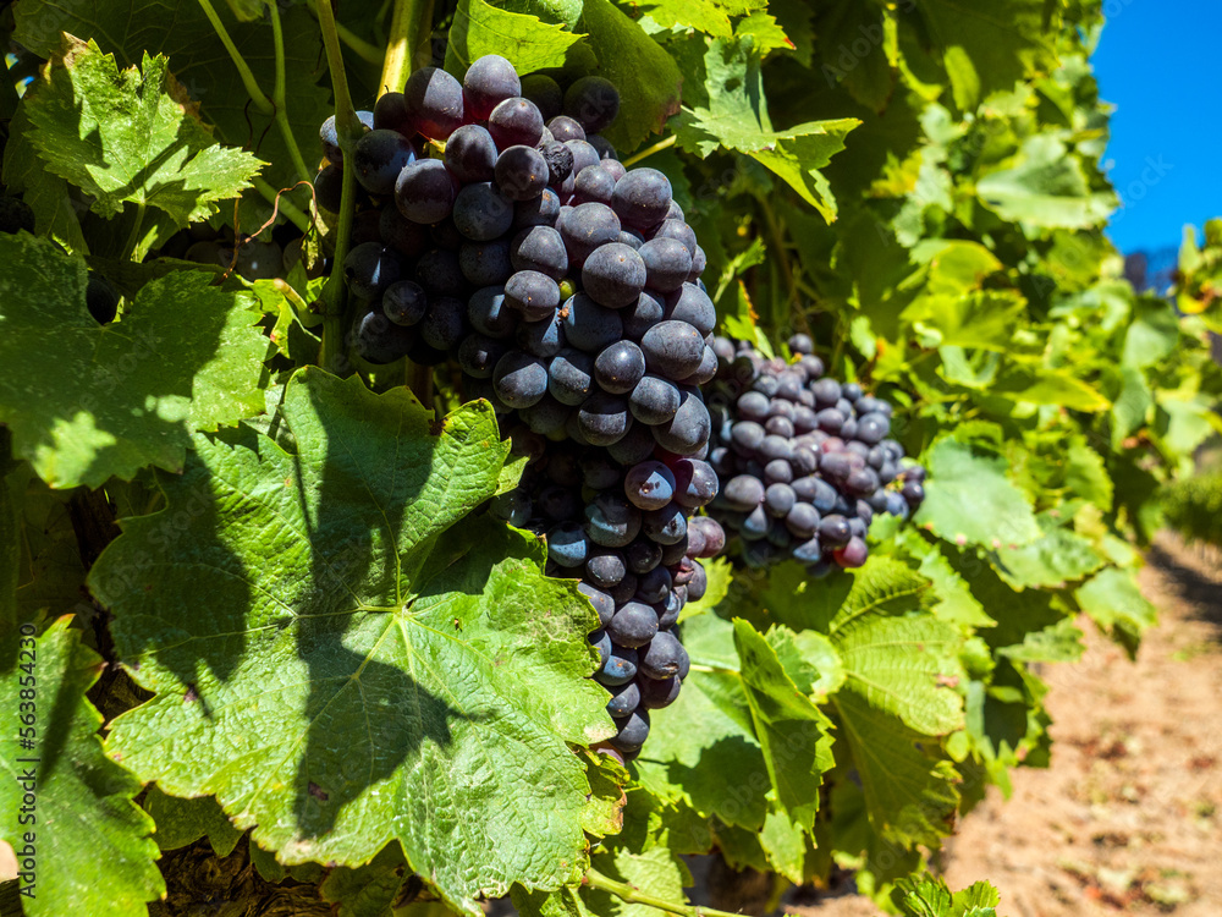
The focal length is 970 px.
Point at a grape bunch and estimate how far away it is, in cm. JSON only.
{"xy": [554, 334], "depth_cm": 26.6}
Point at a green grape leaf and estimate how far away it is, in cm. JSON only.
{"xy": [131, 138], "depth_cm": 26.5}
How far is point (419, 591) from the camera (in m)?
0.280
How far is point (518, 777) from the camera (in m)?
0.261
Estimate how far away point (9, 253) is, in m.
0.240
